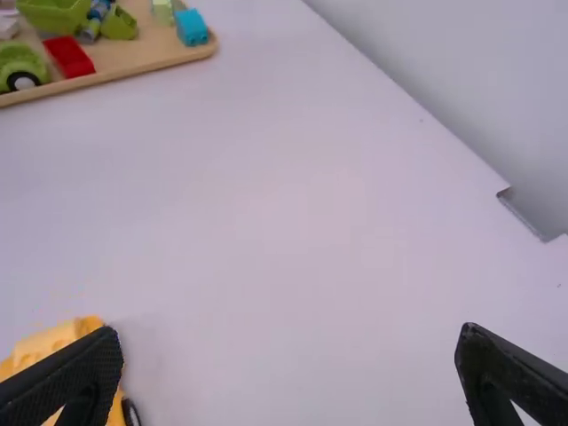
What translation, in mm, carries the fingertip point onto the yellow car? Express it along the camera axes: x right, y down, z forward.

(-138, 37, 99)

